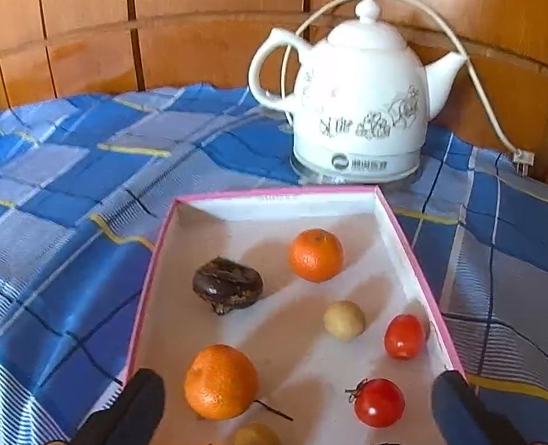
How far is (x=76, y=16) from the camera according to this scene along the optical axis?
28.09 inches

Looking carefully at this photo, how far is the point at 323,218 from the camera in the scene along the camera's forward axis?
343 mm

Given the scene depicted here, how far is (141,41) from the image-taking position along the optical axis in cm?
68.0

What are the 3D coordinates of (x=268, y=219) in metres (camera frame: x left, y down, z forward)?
(0.005, -0.003, 0.346)

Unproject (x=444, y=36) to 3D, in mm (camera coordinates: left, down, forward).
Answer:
(-227, -265, 436)

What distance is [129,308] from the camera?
0.260 m

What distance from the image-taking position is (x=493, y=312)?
23.3cm

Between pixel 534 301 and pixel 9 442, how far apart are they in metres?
0.419

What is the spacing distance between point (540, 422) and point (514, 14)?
0.473m

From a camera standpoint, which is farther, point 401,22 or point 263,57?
point 401,22

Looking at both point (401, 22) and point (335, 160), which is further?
point (401, 22)

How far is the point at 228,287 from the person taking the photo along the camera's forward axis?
23.9 cm

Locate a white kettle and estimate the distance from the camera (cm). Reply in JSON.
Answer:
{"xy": [356, 94], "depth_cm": 33.7}

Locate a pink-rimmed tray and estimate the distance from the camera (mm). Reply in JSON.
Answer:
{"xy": [369, 260], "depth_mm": 298}

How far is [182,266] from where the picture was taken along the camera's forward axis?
0.980ft

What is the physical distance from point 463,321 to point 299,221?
6.64 inches

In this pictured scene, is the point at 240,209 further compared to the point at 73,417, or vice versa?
the point at 240,209

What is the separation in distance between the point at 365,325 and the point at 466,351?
76 mm

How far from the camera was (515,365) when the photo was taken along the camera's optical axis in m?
0.196
